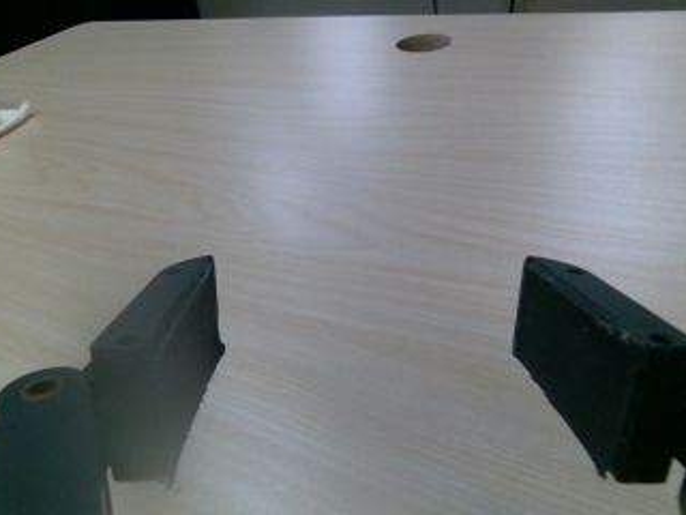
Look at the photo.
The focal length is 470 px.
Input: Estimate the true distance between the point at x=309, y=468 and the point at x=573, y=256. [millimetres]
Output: 137 mm
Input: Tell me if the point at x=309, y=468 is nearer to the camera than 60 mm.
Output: nope
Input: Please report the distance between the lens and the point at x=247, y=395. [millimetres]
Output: 165 mm
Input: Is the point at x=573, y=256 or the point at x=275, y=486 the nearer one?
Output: the point at x=275, y=486
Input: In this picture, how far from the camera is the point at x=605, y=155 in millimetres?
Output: 251 mm
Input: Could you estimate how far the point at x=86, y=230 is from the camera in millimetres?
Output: 257 mm
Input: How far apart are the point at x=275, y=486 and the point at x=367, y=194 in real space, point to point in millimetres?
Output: 155 mm
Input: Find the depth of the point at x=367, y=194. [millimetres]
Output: 250 mm
